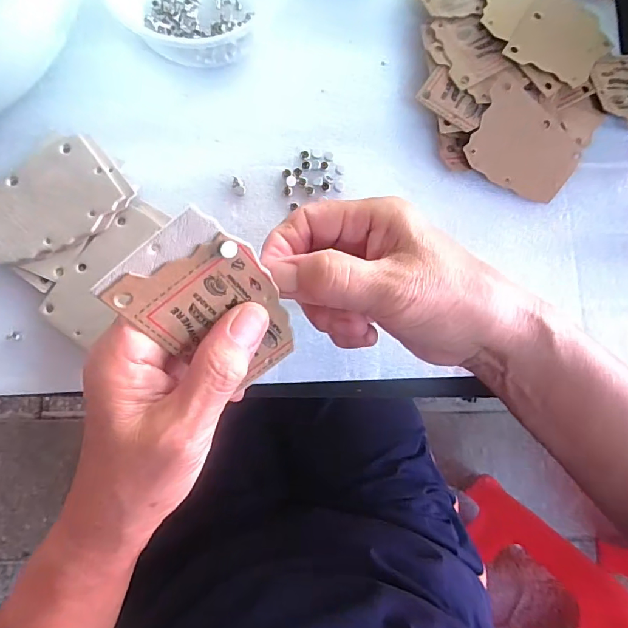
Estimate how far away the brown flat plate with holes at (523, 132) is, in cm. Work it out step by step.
Edges: (482, 115), (569, 178)
True size: about 7.1 cm
Size in pixels = sqrt((569 - 482)^2 + (178 - 115)^2) = 107 px
Focal length: about 440 px
Distance = focal length * true size / size in pixels = 440 * 7.1 / 107 = 29.2 cm
